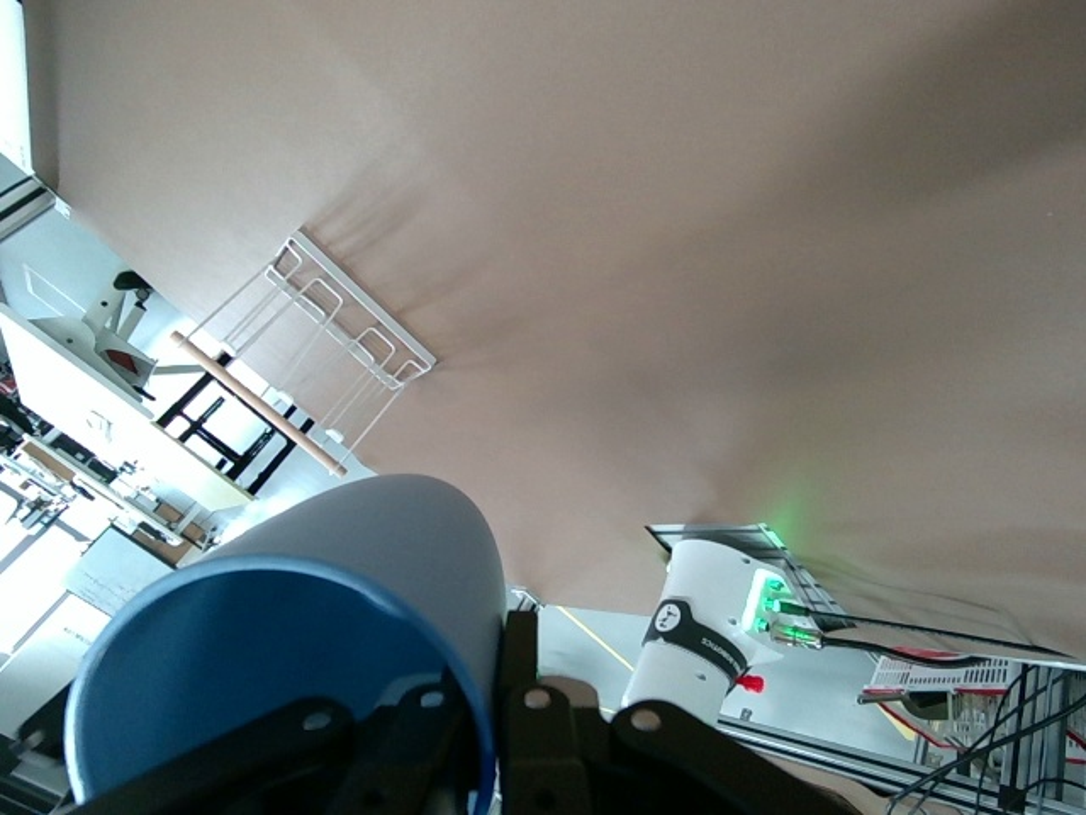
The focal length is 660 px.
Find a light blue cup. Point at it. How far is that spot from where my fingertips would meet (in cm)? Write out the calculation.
Where the fingertips would meet: pixel (504, 649), depth ~ 16.4 cm
Light blue cup: pixel (367, 590), depth ~ 11.9 cm
Ahead = object depth - fingertip depth = 11.9 - 16.4 = -4.5 cm
Right of the fingertips ~ -2.2 cm
Down from the fingertips ~ -2.7 cm
Distance = sqrt(ahead**2 + right**2 + down**2) = sqrt((-4.5)**2 + (-2.2)**2 + (-2.7)**2) = 5.7 cm
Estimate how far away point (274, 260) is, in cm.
83.8
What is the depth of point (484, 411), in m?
0.909
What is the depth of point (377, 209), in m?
0.682
